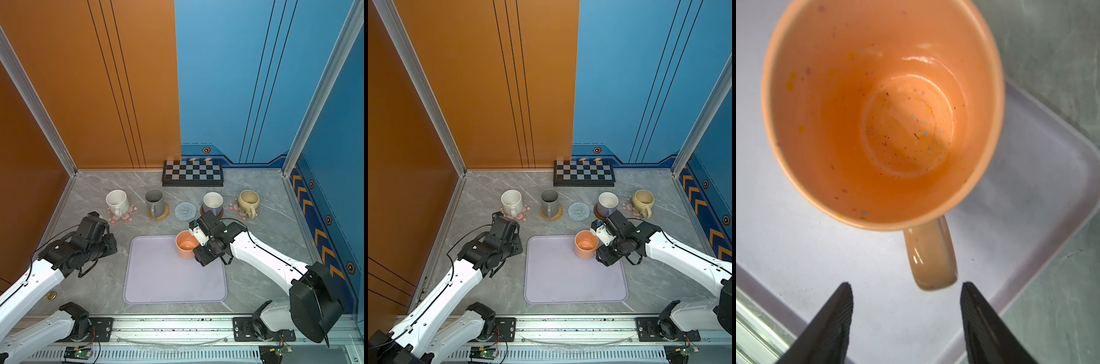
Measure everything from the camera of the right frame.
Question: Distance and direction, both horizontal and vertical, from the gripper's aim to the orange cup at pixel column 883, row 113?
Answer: I'd say 0.5 in to the left and 2.5 in up.

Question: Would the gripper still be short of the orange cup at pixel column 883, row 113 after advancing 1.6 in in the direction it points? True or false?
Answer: True.

